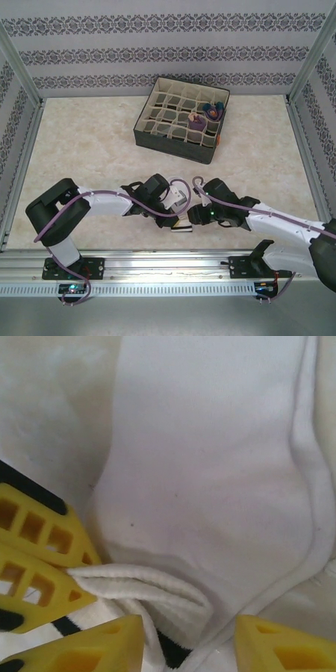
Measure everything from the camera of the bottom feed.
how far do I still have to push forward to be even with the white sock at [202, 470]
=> 5.4 cm forward.
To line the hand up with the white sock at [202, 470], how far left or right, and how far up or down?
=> I'd say 0.6 cm right and 3.6 cm up.
